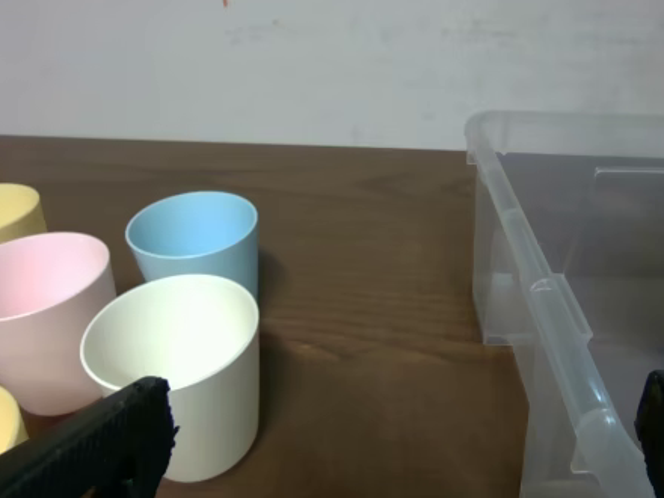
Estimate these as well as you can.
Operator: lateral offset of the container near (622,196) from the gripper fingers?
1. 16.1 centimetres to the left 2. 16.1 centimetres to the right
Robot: 2
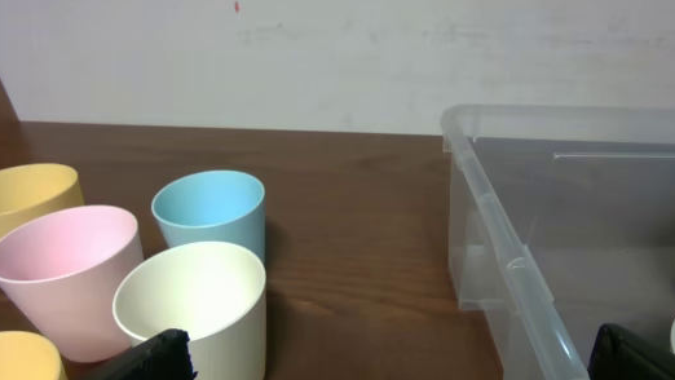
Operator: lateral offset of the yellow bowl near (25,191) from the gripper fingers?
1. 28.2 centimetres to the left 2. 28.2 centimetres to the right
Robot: 1
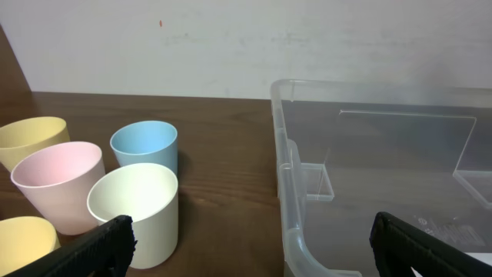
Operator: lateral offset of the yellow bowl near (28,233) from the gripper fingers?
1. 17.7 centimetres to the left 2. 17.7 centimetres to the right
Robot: 1
